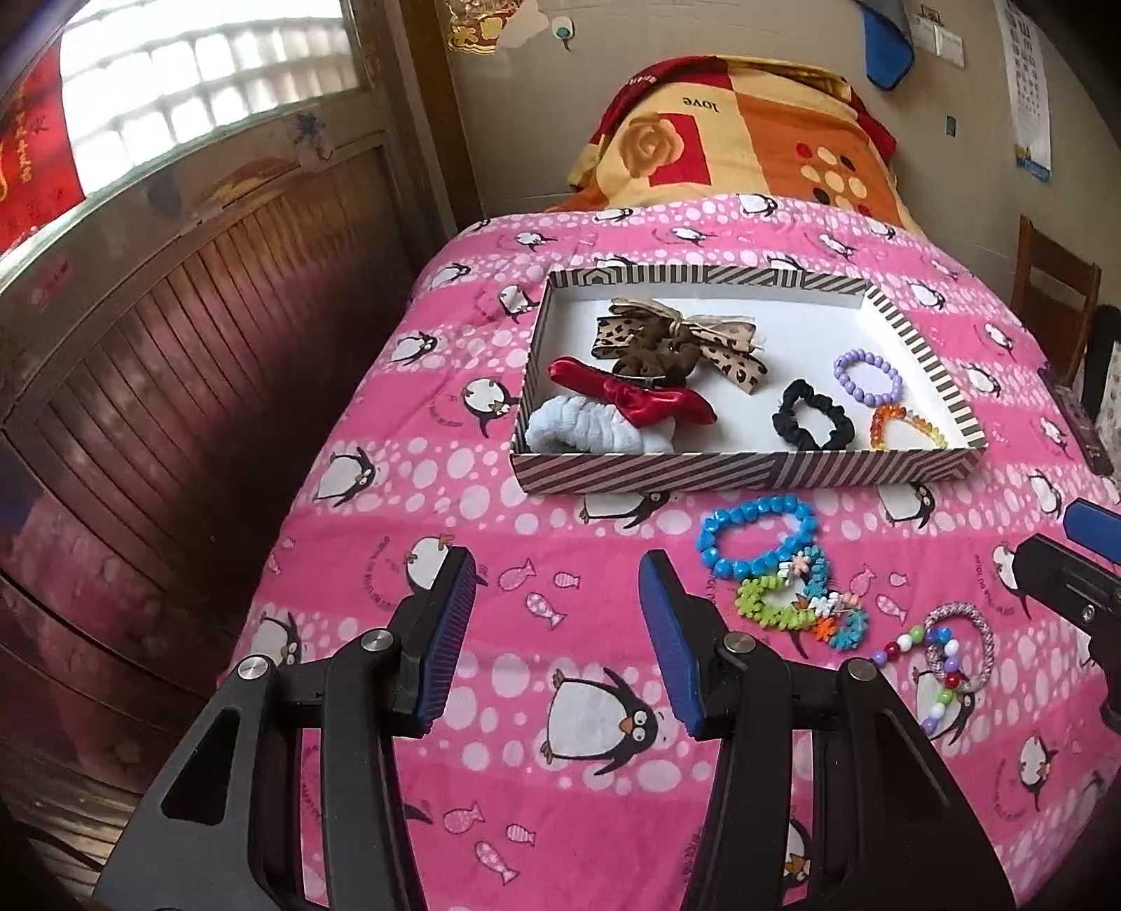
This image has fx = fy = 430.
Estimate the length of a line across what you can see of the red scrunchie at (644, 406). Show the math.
True size ≈ 10.4 cm
Edge pixels: (551, 378), (714, 421)
Size in the image = sqrt((714 - 551)^2 + (421 - 378)^2) = 169 px
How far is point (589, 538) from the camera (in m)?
0.235
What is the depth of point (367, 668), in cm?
6.8
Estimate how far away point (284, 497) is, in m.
0.414
